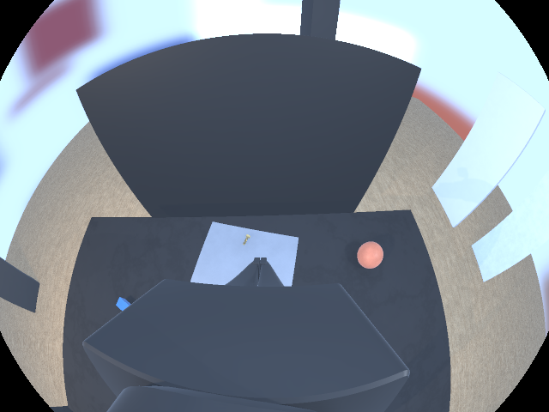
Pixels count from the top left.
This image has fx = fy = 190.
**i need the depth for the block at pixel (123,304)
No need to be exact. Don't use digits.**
three hundred eleven millimetres

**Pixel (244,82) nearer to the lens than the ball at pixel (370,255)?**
no

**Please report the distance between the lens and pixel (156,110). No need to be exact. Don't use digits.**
four hundred seventy-three millimetres

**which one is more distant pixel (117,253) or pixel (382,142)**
pixel (382,142)

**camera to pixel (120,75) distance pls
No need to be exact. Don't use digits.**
three hundred forty millimetres

